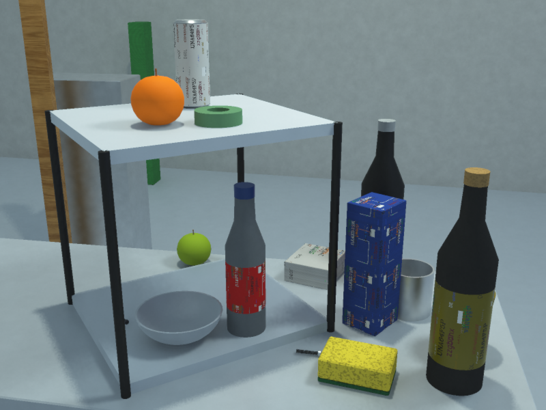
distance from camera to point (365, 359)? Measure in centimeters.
Point (365, 359) is at a depth of 83.7 cm.
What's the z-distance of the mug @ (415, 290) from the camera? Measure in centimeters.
The depth of the mug @ (415, 290) is 98.7 cm.
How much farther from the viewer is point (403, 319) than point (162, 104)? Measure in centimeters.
Along the optical axis, point (403, 319) lies beyond point (162, 104) by 19.6 cm.
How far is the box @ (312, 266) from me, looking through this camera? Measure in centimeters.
The box @ (312, 266) is at a depth of 111.4 cm.
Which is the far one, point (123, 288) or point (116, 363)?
Of point (123, 288) and point (116, 363), the one with the larger depth is point (123, 288).
